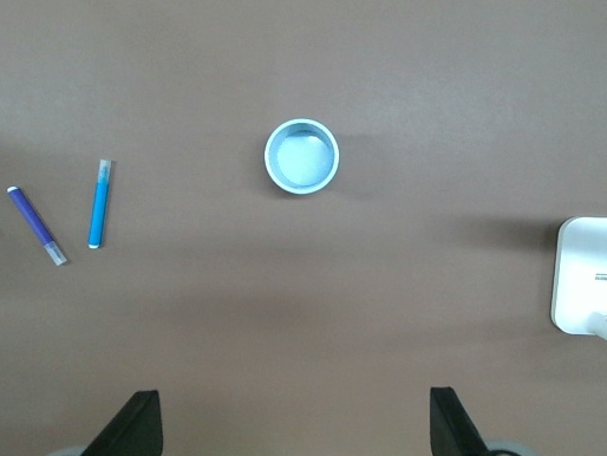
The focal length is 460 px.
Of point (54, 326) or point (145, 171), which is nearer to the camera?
point (145, 171)

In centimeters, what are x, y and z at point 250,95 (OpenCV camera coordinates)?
(-7.3, -18.6, 64.5)

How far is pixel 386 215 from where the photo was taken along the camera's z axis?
25.55 inches

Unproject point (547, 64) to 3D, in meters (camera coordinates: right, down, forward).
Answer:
(0.331, -0.223, 0.601)

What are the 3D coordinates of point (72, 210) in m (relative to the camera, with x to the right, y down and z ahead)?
(-0.341, -0.025, 0.691)

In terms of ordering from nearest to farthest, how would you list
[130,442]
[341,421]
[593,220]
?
[130,442] → [593,220] → [341,421]

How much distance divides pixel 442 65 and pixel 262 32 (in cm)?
25.1

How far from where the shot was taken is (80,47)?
658 millimetres

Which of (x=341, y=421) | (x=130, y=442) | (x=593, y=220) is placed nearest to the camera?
(x=130, y=442)

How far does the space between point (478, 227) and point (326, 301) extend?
244 mm

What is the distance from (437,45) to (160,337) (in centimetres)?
58.4

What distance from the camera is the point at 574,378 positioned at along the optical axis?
0.653 meters

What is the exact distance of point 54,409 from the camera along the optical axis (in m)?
0.737

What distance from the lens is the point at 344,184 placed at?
649 millimetres

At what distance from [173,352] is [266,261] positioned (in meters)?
0.205

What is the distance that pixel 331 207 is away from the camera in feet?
2.148

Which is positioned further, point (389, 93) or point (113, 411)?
point (113, 411)

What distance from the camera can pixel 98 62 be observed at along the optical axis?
0.658 meters

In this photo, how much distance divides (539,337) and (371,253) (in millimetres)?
277

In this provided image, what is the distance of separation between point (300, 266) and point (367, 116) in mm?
234

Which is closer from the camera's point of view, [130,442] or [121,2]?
[130,442]

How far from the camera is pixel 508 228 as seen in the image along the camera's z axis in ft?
2.082

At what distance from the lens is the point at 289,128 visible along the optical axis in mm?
577
